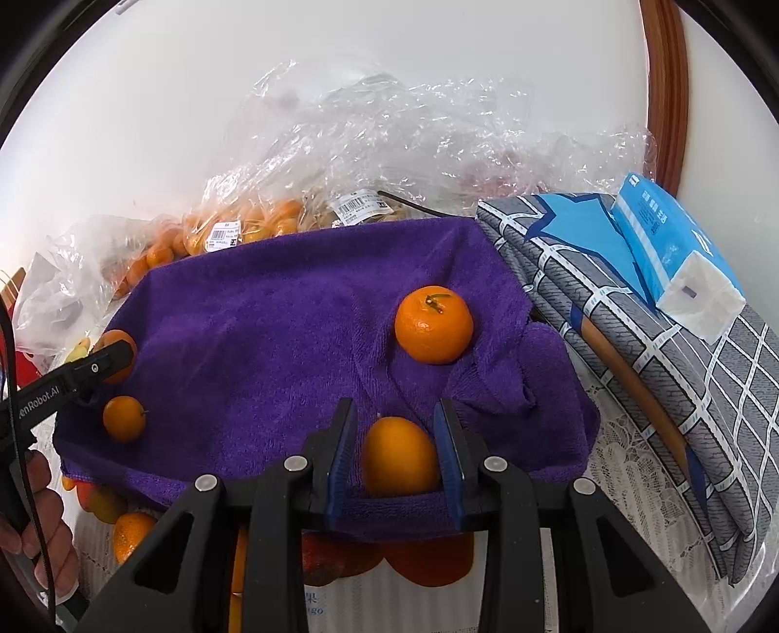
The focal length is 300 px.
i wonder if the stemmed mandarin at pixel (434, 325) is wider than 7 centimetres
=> Nope.
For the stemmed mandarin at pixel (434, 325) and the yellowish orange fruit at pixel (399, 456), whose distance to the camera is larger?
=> The stemmed mandarin.
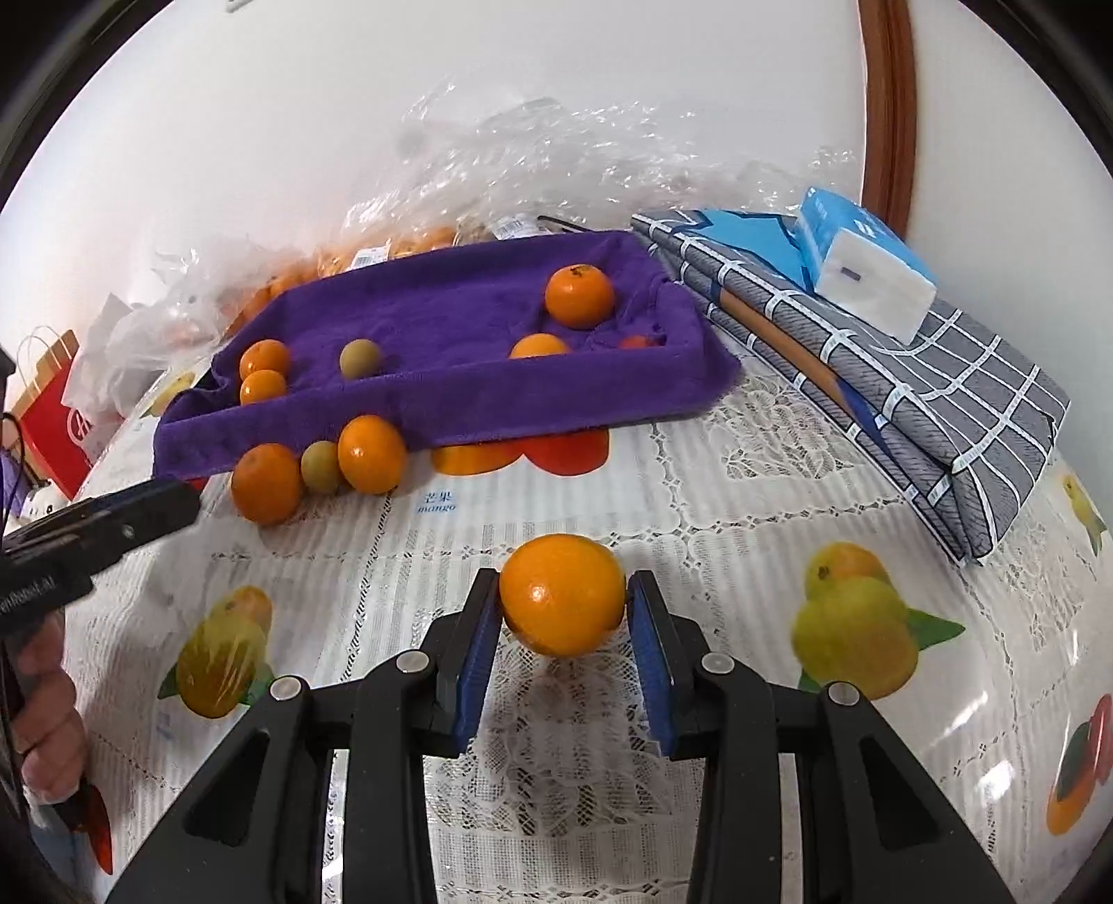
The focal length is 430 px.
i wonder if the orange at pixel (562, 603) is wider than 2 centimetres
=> Yep.
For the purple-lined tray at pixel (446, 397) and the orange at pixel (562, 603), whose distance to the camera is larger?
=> The purple-lined tray.
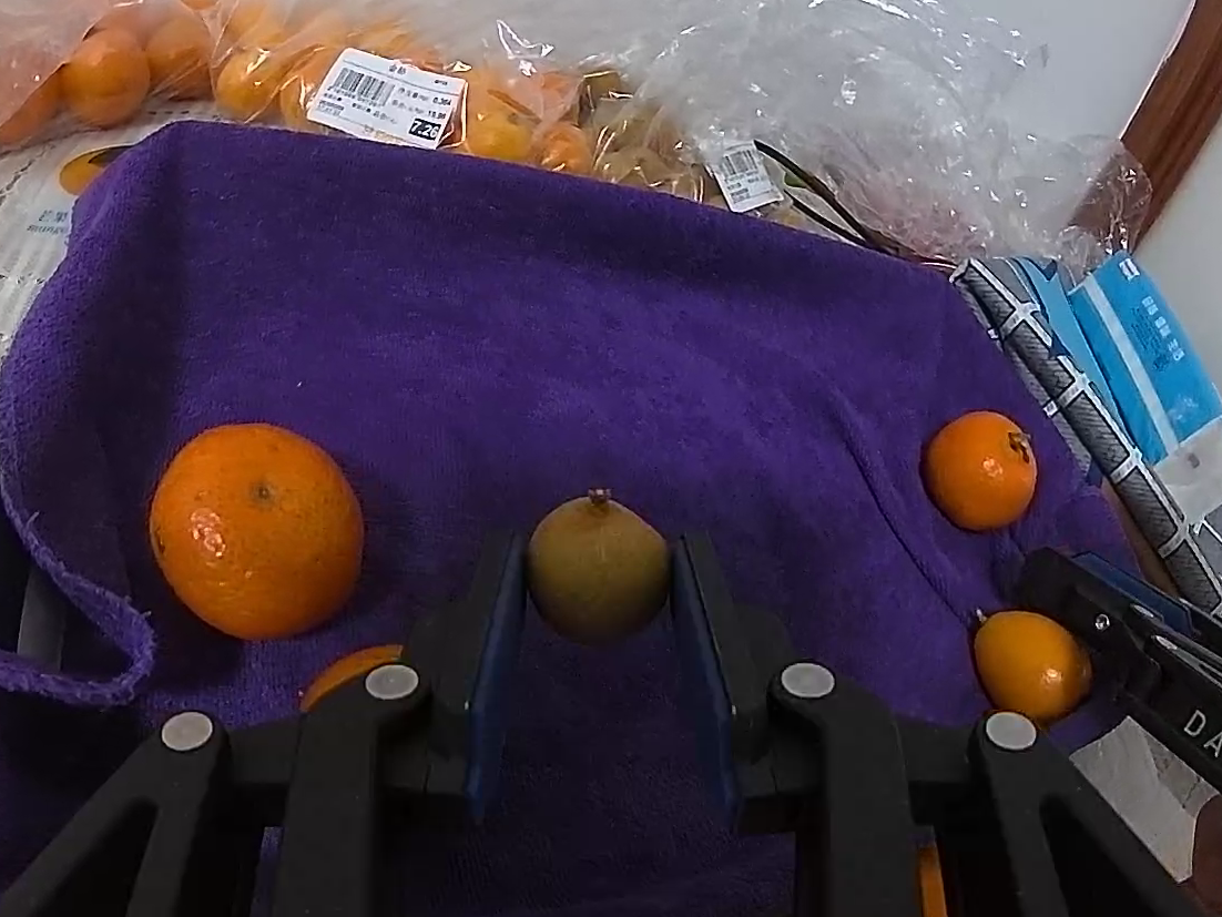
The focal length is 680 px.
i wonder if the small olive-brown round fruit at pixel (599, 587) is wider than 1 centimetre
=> Yep.
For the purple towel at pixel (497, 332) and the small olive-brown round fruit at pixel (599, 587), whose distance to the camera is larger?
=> The purple towel.
